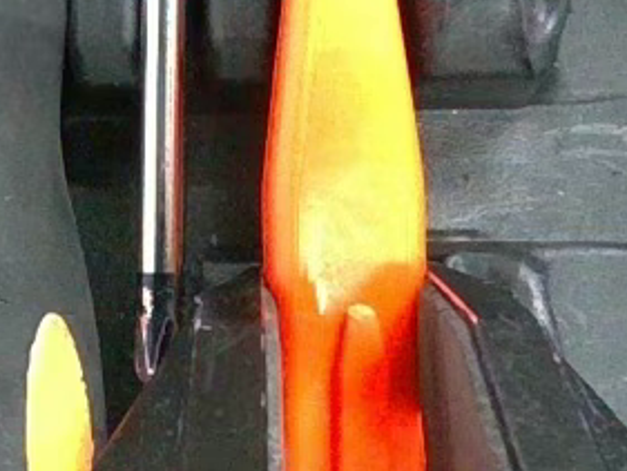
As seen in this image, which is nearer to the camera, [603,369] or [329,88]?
[329,88]

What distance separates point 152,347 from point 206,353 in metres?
0.017

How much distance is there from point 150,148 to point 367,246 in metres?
0.026

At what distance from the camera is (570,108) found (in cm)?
11.3

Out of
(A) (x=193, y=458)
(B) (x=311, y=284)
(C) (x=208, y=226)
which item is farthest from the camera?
(C) (x=208, y=226)

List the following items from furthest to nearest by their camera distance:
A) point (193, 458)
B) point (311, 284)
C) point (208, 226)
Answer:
point (208, 226), point (311, 284), point (193, 458)

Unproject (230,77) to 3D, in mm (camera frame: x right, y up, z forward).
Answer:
(-10, 18, 103)

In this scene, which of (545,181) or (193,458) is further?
(545,181)

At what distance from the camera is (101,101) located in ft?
0.344

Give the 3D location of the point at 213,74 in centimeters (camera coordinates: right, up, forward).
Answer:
(-1.2, 1.9, 10.3)

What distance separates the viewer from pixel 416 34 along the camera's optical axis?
0.096 meters

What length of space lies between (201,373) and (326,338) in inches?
0.73

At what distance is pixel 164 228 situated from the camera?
0.094 meters

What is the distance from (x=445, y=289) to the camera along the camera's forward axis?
3.58 inches

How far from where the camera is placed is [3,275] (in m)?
0.093

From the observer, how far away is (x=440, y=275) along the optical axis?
0.095 m

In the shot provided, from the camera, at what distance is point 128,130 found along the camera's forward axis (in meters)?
0.109

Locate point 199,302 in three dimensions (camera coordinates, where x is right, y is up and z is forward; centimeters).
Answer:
(-1.2, -0.7, 8.9)

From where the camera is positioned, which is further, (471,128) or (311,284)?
(471,128)

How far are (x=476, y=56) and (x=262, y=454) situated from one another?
0.172 ft

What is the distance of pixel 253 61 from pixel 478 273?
1.45 inches

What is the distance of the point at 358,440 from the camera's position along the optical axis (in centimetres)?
9.1

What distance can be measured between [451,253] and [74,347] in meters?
0.047
